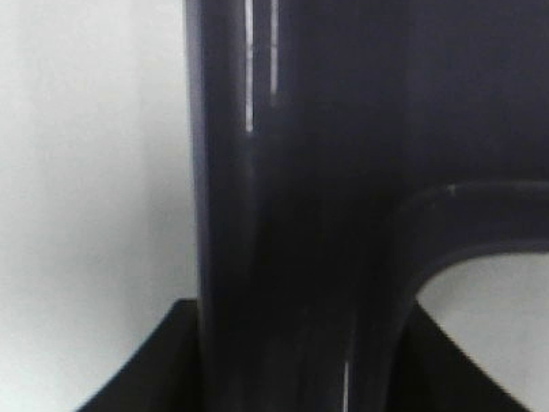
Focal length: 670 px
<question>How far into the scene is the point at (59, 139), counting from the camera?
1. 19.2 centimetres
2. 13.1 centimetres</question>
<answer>2</answer>
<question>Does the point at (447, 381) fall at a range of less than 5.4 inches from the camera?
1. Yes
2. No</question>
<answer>1</answer>
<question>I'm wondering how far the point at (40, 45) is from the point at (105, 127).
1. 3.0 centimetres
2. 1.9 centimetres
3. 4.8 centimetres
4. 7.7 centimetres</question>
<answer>2</answer>
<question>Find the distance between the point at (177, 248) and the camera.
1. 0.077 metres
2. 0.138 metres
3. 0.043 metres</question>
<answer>2</answer>
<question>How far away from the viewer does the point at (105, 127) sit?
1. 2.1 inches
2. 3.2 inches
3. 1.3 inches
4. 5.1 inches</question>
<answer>4</answer>
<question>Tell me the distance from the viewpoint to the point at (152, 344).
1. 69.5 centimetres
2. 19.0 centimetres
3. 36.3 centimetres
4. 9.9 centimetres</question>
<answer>4</answer>
